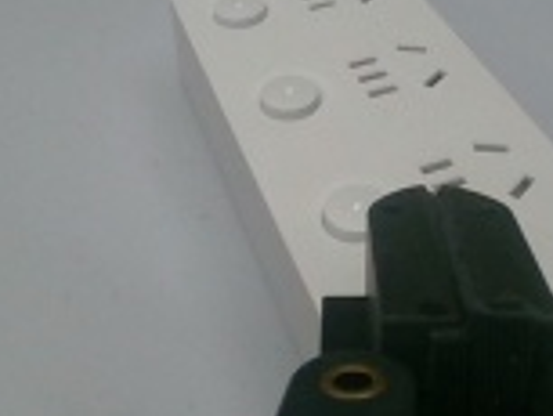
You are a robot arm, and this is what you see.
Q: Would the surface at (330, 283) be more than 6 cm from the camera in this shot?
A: yes
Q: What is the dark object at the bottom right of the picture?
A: It looks like part of the robot's gripper, with a brass-coloured ring around a hole.
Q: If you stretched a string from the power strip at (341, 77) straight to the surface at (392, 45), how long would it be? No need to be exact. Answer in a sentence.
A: I'd say 2 cm.
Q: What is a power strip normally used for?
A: Plugging in several electrical devices
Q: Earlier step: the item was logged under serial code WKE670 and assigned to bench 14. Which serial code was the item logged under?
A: The item was logged under serial code WKE670.
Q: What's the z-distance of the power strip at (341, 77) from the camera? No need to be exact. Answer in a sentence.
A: The camera is 20 cm from the power strip at (341, 77).
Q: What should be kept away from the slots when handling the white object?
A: Water and metal objects
